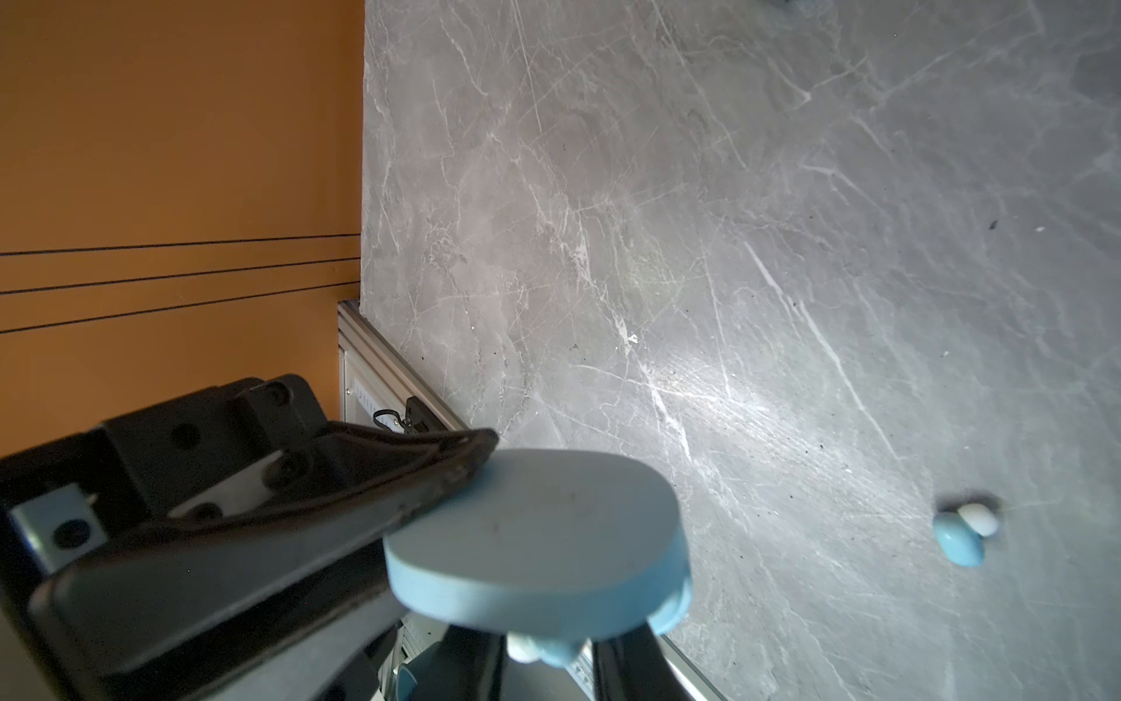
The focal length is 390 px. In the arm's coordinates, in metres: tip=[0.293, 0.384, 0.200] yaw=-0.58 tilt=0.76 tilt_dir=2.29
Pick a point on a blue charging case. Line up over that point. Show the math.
Blue charging case: at (533, 533)
Going straight down, the gripper lands at: (759, 362)
Offset right in the picture ≈ 0.013 m, ignoring height (the point only appears left of the landing spot because of the viewpoint)
Offset up in the picture ≈ 0.026 m, ignoring height (the point only appears below the landing spot because of the viewpoint)
Picture right, in the arm's axes = (cos(yaw), sin(yaw)) = (cos(-0.58), sin(-0.58)) = (0.836, -0.548)
Picture up, in the arm's axes = (-sin(yaw), cos(yaw)) = (0.548, 0.836)
Move = offset right × picture right + offset up × picture up = 0.013 × (0.836, -0.548) + 0.026 × (0.548, 0.836) = (0.025, 0.015) m
New position = tip + move = (0.293, 0.384) + (0.025, 0.015) = (0.318, 0.399) m
Distance to move = √(0.025² + 0.015²) = 0.029 m
Already lined up (within 0.02 m)? 0.029 ≥ 0.02, so no
